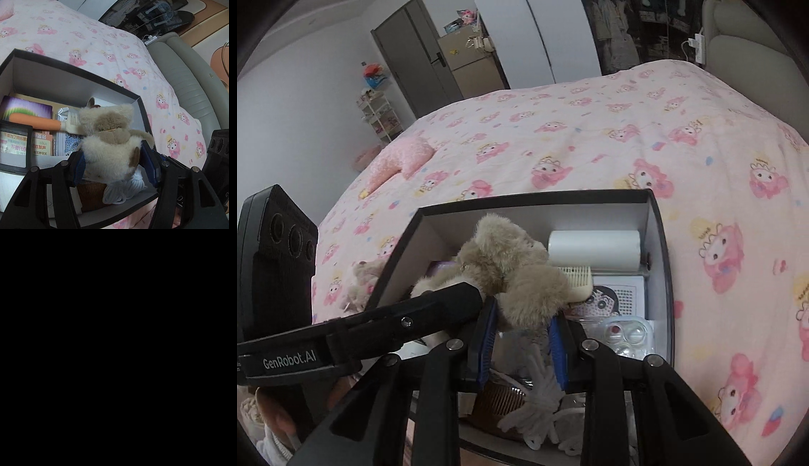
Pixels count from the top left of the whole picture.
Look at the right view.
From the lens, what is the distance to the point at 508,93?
857 millimetres

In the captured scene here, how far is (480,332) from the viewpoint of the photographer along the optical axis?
0.277 feet

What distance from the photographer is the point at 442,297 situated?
0.329 feet

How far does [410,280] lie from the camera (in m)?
0.276

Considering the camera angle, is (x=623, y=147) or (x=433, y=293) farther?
(x=623, y=147)

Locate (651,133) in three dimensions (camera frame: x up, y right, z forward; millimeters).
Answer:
(225, 268, 349)

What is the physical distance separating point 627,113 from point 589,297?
53.4 cm

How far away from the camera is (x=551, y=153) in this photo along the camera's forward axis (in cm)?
42.7

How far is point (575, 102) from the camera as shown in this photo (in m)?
0.611

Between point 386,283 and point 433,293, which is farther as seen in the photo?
point 386,283

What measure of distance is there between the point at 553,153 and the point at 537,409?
1.416 feet

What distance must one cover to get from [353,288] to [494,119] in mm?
697

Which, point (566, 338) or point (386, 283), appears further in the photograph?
point (386, 283)

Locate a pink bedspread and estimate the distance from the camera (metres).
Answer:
[595,143], 0.411 metres

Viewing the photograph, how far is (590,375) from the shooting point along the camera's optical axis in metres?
0.064

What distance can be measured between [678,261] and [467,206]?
25.9cm

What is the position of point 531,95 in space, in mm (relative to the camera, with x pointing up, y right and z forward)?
(625, 48, 770)

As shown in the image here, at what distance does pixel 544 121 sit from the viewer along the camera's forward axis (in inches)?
22.17
